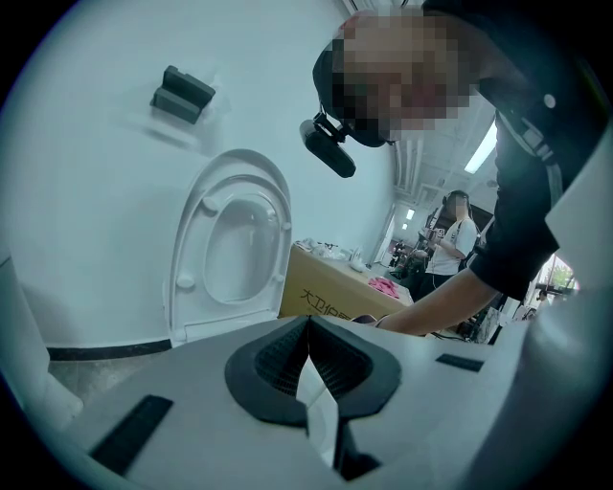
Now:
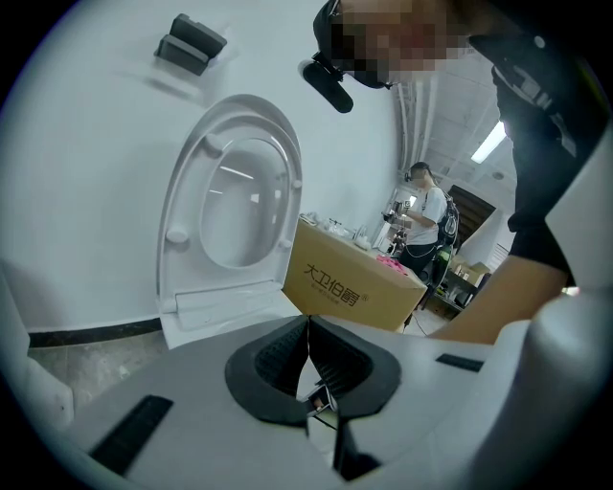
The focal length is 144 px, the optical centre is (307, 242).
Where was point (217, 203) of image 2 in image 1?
[217, 246]
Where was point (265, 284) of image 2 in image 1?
[262, 313]
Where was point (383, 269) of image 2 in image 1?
[374, 294]
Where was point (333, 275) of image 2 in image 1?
[328, 300]
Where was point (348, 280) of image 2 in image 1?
[341, 305]
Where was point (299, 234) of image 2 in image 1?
[293, 264]
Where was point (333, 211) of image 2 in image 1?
[328, 234]
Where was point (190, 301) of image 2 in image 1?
[197, 331]
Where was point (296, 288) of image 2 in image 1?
[293, 312]
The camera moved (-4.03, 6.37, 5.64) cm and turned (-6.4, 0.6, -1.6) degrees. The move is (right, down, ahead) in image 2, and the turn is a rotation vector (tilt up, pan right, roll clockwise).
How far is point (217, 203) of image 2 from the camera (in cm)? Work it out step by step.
In image 1: (217, 246)
Lens distortion: too large to triangulate
Depth: about 31.3 cm
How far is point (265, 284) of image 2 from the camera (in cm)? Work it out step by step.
In image 1: (262, 313)
Lens distortion: too large to triangulate
Depth: about 45.5 cm
